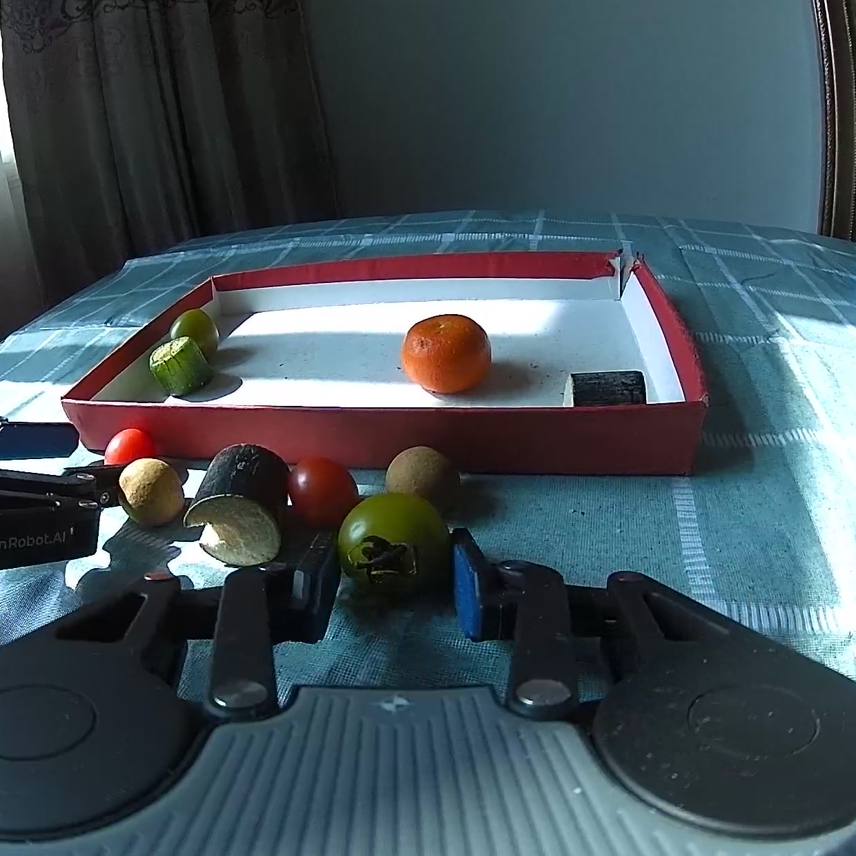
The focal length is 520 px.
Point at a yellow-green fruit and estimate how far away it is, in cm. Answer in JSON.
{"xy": [150, 493], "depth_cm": 19.4}
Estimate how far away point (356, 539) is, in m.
0.130
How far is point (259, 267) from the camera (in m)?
0.526
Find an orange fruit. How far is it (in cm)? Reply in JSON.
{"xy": [446, 353], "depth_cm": 24.5}
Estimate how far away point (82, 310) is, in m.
0.527
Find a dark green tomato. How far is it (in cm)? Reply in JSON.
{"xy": [392, 539], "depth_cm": 12.8}
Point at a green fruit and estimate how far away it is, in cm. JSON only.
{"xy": [192, 324], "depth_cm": 31.1}
